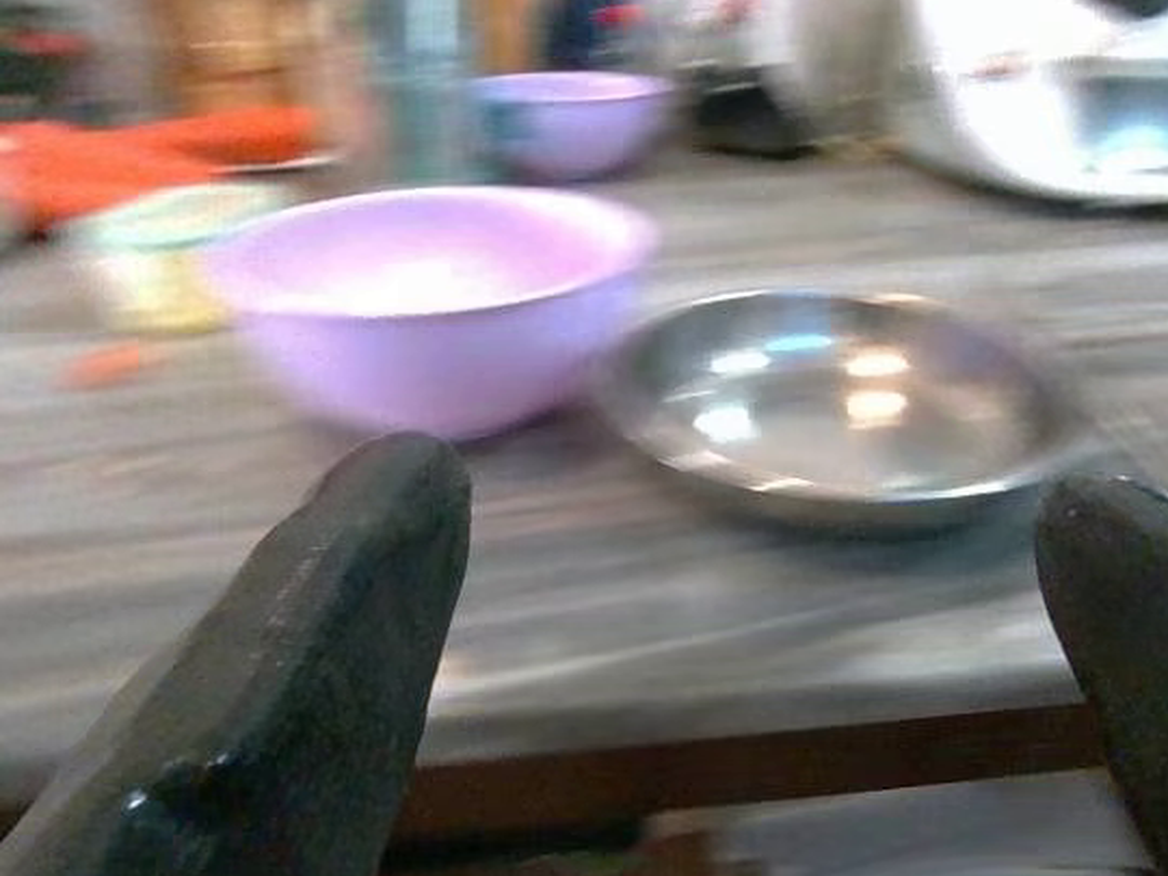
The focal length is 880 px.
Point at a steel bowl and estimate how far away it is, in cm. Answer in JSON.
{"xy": [818, 409], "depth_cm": 32.4}
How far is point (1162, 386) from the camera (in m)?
0.363
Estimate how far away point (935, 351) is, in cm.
33.7
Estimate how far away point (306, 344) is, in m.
0.255
